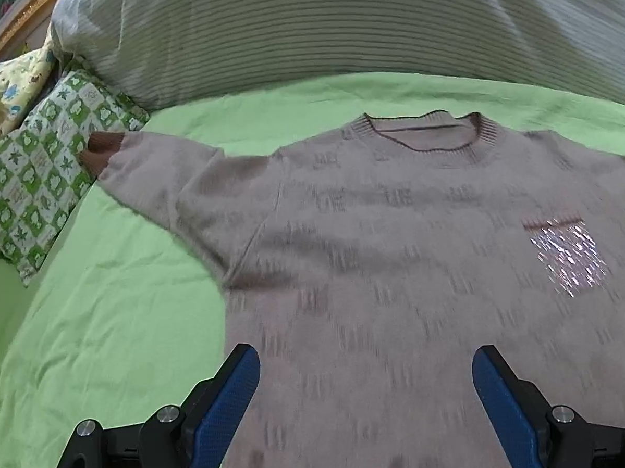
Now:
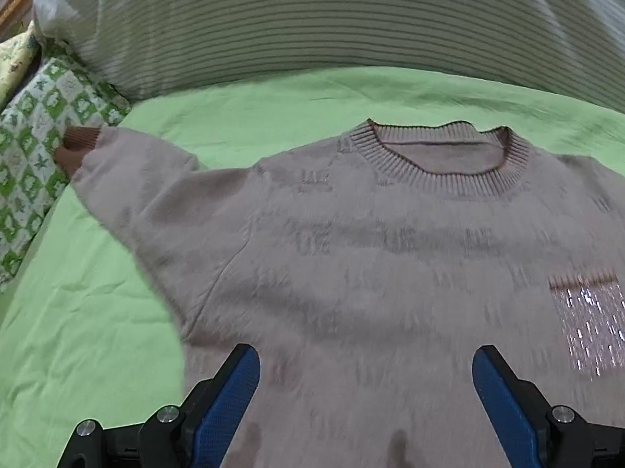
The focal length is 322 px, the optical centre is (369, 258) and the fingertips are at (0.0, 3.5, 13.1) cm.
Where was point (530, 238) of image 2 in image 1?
[503, 192]
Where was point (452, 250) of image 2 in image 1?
[440, 203]
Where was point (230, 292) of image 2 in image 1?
[267, 242]
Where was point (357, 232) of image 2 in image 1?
[365, 194]
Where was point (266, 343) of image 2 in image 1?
[300, 278]
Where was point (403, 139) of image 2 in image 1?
[393, 127]
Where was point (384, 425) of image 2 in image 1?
[403, 333]
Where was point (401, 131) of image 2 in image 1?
[391, 121]
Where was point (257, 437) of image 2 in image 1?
[296, 354]
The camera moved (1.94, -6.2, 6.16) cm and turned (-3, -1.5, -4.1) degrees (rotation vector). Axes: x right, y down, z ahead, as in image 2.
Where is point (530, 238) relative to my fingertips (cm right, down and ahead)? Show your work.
Same point in image 1: (503, 192)
Lens distortion: too large to triangulate
Depth ≈ 27.0 cm
Right of the camera ≈ 14.9 cm
Down from the camera ≈ -1.9 cm
From the fingertips = (right, down, depth) - fingertips = (14.9, -1.9, 27.0) - (0.0, 3.5, 13.1) = (14.9, -5.4, 13.9) cm
Between the fingers? no
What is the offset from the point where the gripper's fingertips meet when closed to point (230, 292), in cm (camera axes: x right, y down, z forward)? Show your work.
Same point in image 1: (267, 242)
Lens distortion: small
With the camera's turn undone = (267, 242) rotated by (3, 1.5, 4.1) degrees = (278, 218)
Shift in y = 218 - 292 = -74 px
Pixels from centre = 218 - 258 = -40 px
Depth = (focal length · move down - pixels from centre · move ahead) / shift = (322 · (-6.2) - (-40) · 6.16) / (-74) = (-1996.4 - (-246.4)) / (-74) = -1750 / (-74) = 23.6 cm
Right of the camera ≈ -10.9 cm
Down from the camera ≈ 2.7 cm
From the fingertips = (right, down, depth) - fingertips = (-10.9, 2.7, 23.6) - (0.0, 3.5, 13.1) = (-10.9, -0.8, 10.5) cm
Between the fingers? no
